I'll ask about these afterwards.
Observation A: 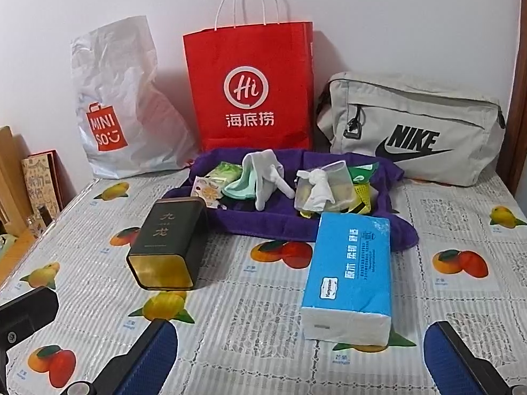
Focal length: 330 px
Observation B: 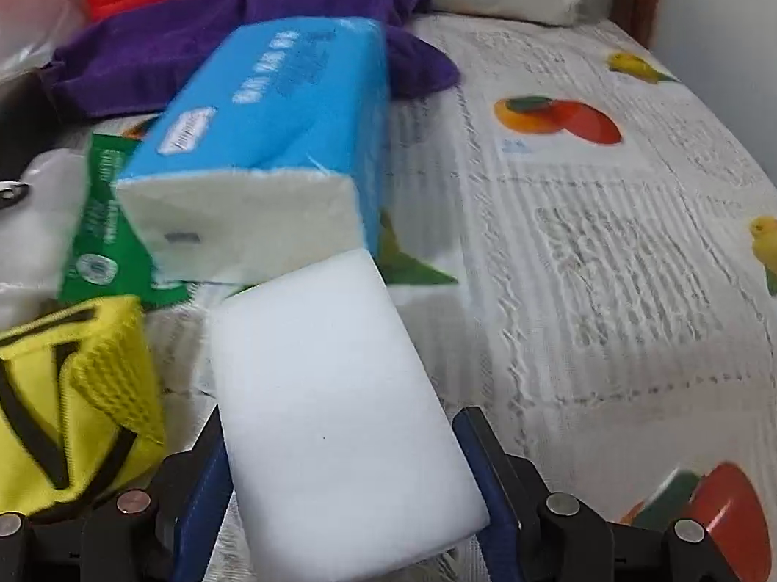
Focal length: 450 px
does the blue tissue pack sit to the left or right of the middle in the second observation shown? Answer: left
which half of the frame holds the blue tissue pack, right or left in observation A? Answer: right
